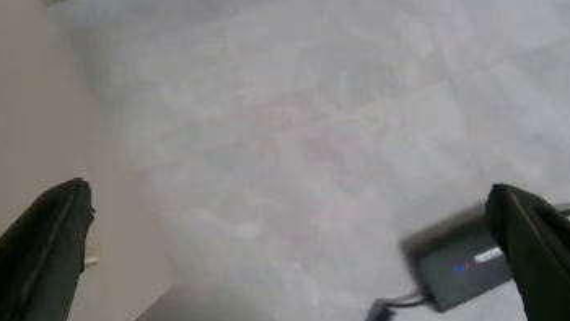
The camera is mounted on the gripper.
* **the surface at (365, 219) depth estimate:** 74.7 cm
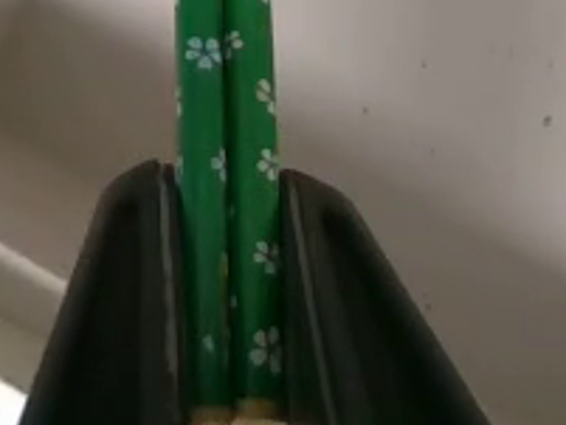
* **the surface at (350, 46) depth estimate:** 37.5 cm
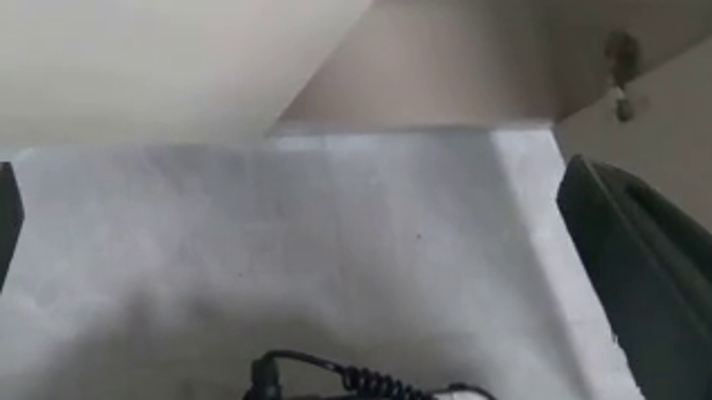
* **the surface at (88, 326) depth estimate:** 75.7 cm
